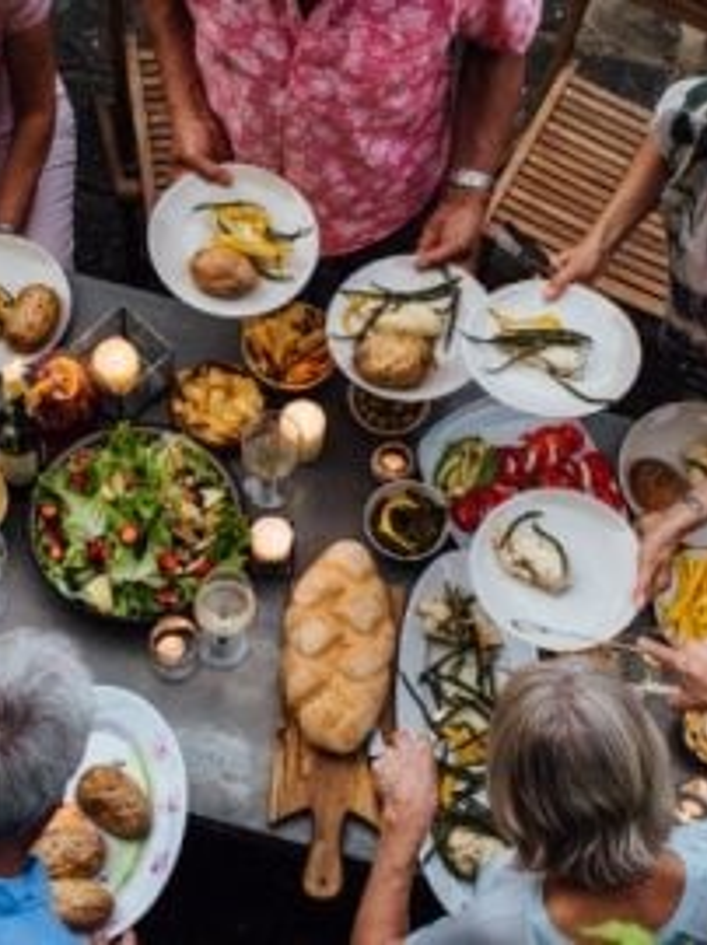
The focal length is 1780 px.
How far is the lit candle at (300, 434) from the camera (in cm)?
384.0
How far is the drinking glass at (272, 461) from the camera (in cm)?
380.5
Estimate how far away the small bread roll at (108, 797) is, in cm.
350.8
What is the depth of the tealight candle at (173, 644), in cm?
367.2
